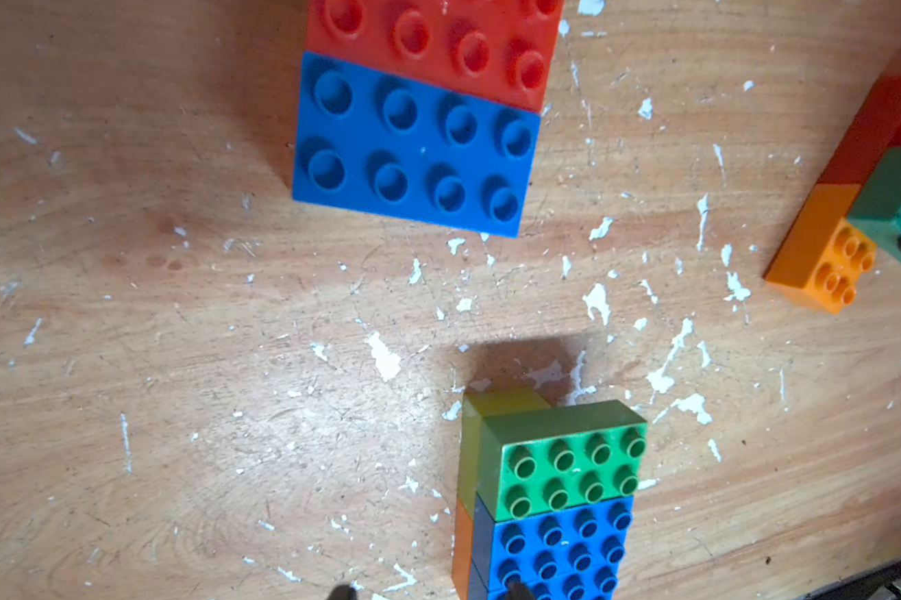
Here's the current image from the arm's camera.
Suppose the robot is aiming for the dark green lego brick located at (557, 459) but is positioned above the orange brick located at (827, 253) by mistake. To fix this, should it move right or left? left
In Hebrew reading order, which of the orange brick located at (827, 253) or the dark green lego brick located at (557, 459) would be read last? the dark green lego brick
